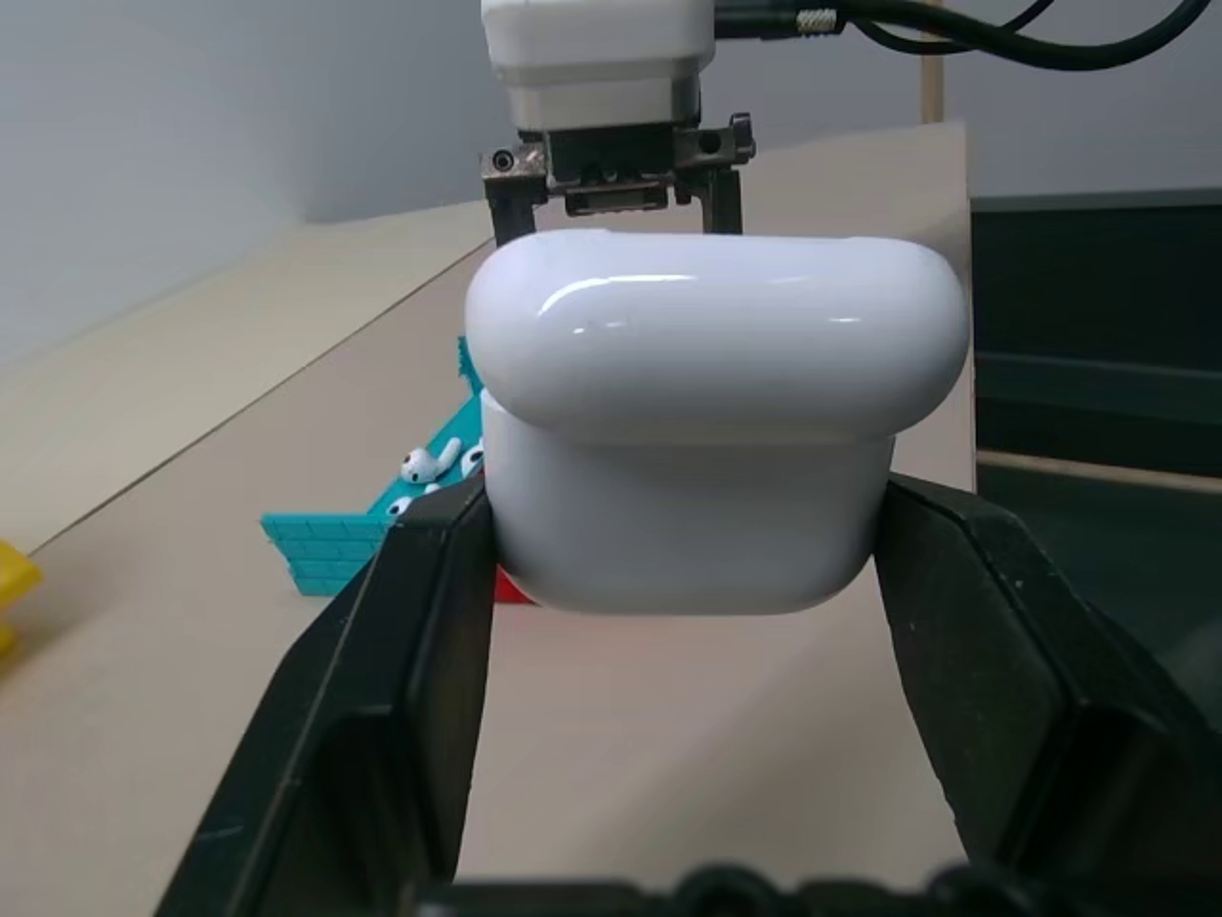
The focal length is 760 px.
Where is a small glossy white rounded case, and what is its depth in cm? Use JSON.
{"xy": [701, 396], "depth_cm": 7.0}
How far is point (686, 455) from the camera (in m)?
0.08
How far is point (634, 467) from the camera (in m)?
0.08
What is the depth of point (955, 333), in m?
0.07
